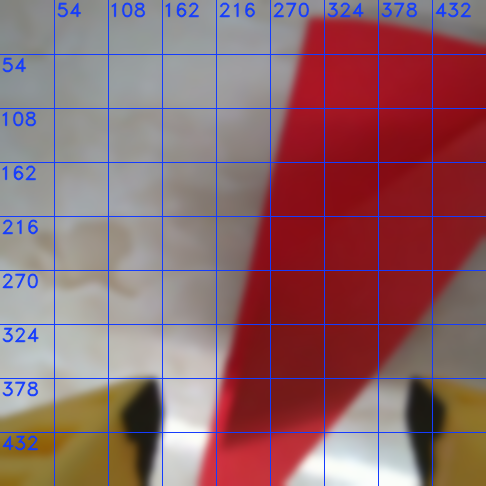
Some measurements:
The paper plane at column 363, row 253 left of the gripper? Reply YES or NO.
NO

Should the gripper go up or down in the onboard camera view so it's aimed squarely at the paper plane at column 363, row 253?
up

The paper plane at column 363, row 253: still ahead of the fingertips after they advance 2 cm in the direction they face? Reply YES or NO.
YES

